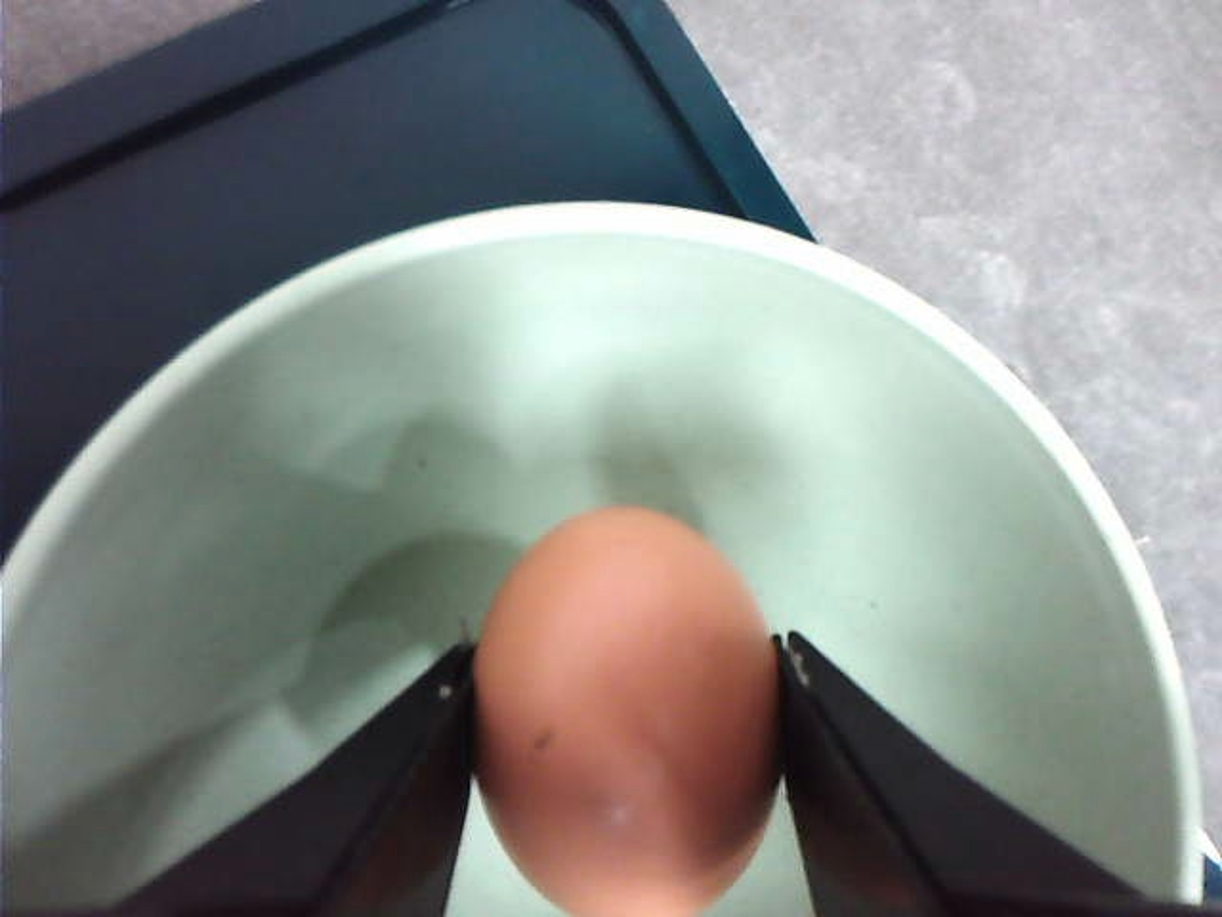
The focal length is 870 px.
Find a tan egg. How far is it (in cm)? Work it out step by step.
Pixel: (631, 692)
Endpoints: (478, 711), (778, 711)
Size in pixels = 778 - 478 = 300 px
True size ≈ 3.8 cm
Distance = focal length · true size / size in pixels = 870 · 3.8 / 300 = 11.0 cm
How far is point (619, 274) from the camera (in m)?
0.109
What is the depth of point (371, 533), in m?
0.134
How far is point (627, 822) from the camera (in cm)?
9.9
